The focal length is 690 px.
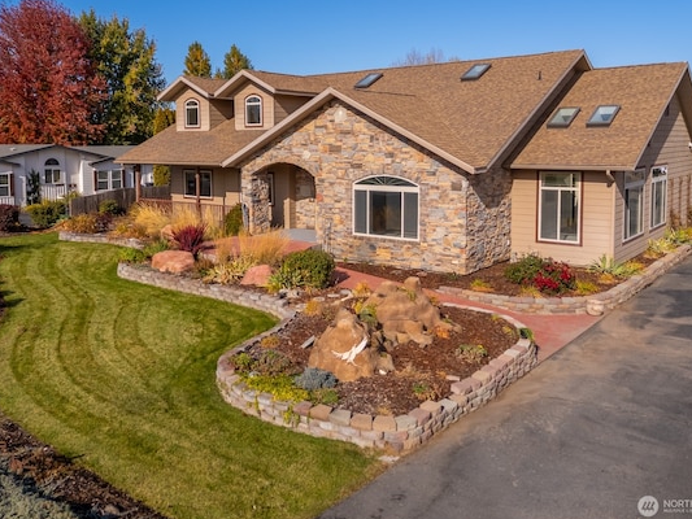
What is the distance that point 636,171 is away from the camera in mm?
19591

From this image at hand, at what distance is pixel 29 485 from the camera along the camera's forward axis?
24.3ft

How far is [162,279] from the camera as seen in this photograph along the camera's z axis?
17.5m

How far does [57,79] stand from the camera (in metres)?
44.3

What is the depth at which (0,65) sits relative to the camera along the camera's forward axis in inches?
1745

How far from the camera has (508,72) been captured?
22.4 m

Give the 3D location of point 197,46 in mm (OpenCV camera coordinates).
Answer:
(-10978, -15836, 50390)

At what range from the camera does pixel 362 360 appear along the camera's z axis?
34.3 ft

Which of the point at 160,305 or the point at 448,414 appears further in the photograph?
the point at 160,305

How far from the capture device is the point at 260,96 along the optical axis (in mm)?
24755

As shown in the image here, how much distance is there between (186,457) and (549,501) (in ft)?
14.4

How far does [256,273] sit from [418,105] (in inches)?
295

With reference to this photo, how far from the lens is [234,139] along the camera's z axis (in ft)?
83.1

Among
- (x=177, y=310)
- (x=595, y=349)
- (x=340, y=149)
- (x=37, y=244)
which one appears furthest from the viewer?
(x=37, y=244)

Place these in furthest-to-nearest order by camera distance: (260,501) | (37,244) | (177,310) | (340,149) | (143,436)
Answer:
(37,244) > (340,149) > (177,310) > (143,436) > (260,501)

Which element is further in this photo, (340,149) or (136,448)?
(340,149)

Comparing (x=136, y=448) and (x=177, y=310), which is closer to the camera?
(x=136, y=448)

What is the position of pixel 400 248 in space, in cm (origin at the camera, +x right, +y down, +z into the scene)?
(146, -30, 1852)

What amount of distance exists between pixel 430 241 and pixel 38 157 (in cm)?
2772

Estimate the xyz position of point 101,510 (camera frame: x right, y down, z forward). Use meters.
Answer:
(-2.60, 2.67, 7.25)

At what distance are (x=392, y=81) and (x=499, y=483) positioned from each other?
19149mm

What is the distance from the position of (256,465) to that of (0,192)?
3260cm

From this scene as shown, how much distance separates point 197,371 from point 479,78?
1507 centimetres
